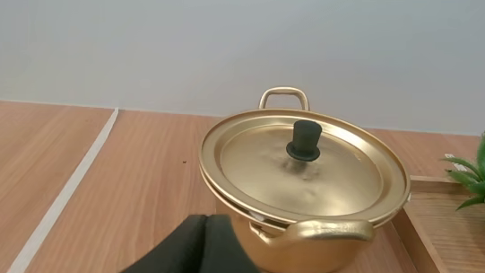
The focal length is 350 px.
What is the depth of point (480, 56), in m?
0.46
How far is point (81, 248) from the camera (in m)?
0.28
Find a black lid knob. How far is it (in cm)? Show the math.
Location: (303, 147)
Edges: (301, 160), (307, 120)
Apparent size = √((307 - 301)² + (160 - 120)²) = 40 px
Real size ≈ 3.2 cm
Depth = focal length · real size / apparent size = 350 · 3.2 / 40 = 28.0 cm
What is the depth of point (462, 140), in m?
0.51
